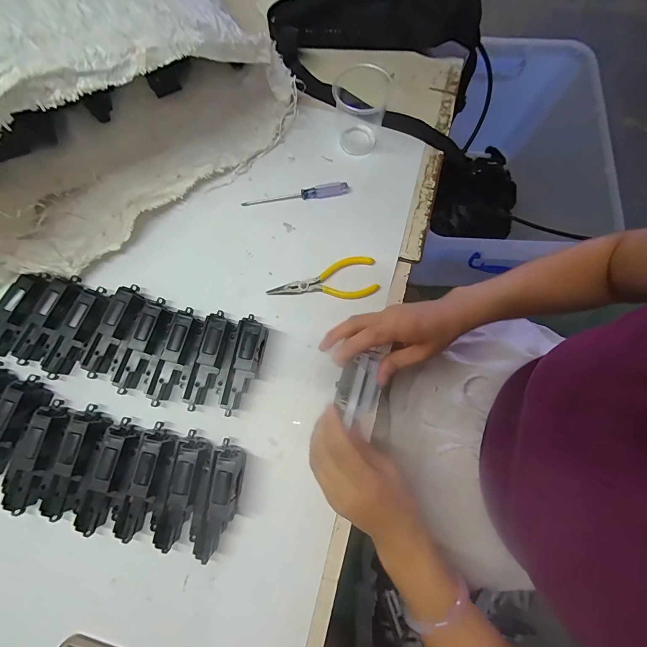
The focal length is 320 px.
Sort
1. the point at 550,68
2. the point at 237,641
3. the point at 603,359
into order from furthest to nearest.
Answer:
the point at 550,68, the point at 237,641, the point at 603,359

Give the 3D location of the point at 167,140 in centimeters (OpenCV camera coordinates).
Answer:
(-19.9, -23.3, 41.3)

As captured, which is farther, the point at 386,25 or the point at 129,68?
the point at 386,25

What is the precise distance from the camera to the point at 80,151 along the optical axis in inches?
15.69

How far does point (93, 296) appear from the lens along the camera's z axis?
0.344 metres

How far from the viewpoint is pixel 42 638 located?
0.299 m

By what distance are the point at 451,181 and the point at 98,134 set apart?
1.056 m

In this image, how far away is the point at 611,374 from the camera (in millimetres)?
226

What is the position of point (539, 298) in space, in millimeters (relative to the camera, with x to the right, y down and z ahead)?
(233, -27, 350)

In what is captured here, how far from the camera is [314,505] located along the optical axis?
323mm

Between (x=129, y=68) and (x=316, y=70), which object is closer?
(x=129, y=68)

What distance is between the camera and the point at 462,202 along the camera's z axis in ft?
3.643

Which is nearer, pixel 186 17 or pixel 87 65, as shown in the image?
pixel 87 65

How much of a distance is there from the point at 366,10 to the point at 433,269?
2.032 ft

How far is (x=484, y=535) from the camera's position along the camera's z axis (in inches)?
14.10

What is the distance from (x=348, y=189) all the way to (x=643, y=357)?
1.044ft

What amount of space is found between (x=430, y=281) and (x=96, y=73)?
915 mm

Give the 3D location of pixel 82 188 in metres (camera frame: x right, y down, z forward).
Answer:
(-0.288, -0.161, 0.388)

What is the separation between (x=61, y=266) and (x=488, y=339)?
528mm

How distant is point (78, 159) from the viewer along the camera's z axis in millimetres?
395

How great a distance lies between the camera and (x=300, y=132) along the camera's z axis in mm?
418

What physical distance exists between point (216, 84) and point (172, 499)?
50.4 cm

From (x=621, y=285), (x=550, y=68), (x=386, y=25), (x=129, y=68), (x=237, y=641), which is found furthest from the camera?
(x=550, y=68)
